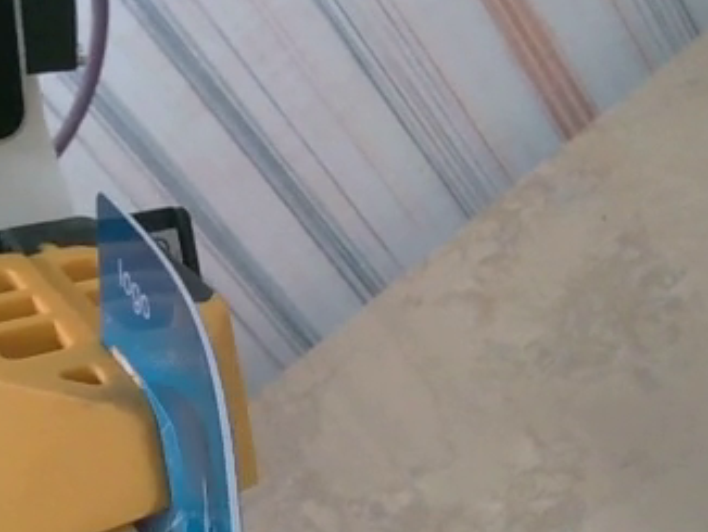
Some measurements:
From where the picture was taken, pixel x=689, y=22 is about 77.4 centimeters away.
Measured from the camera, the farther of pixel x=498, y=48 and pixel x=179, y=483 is pixel x=498, y=48.
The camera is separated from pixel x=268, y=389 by 69.9 centimeters.
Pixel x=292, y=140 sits 71.8 centimeters from the camera.
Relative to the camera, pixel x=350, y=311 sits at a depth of 77.6 centimeters.
